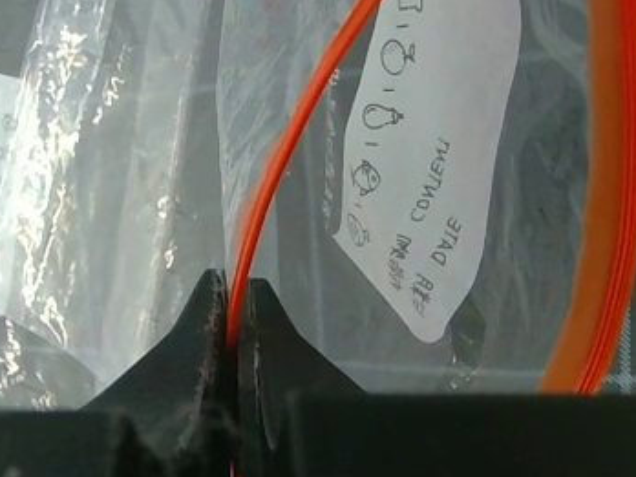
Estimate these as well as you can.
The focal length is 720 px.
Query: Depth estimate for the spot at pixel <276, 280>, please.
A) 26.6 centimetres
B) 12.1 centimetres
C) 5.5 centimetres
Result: A) 26.6 centimetres
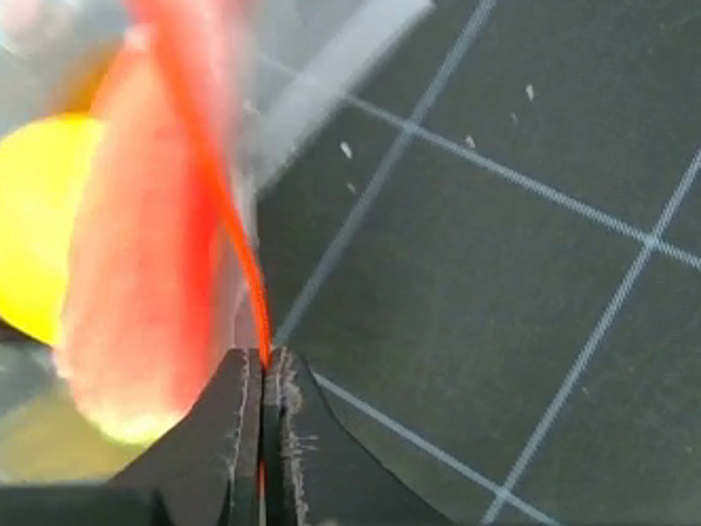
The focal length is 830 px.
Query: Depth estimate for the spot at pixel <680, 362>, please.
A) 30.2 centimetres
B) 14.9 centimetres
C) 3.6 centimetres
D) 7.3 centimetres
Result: A) 30.2 centimetres
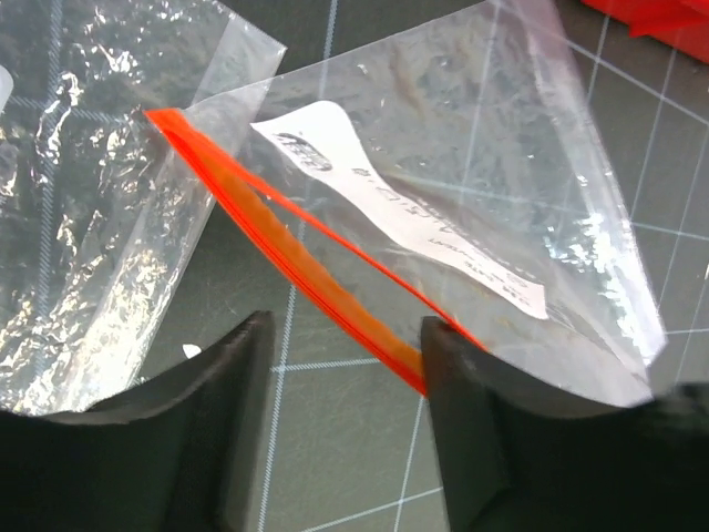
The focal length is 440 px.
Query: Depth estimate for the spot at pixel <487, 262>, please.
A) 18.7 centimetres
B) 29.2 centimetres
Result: B) 29.2 centimetres
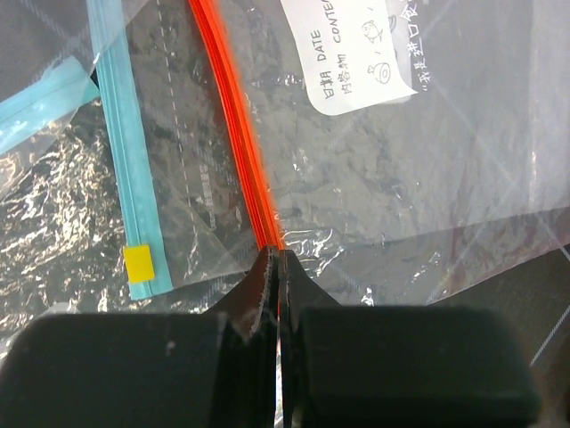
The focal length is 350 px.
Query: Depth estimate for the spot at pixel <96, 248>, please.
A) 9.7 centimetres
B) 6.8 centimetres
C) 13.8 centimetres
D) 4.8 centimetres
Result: C) 13.8 centimetres
